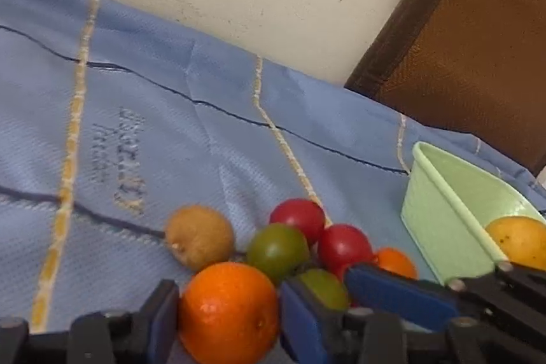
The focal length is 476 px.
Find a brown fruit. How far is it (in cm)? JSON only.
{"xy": [200, 237], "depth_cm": 18.9}
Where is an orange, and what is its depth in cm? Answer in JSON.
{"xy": [229, 316], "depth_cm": 14.2}
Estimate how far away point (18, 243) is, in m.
0.162
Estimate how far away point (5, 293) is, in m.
0.143
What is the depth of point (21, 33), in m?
0.293
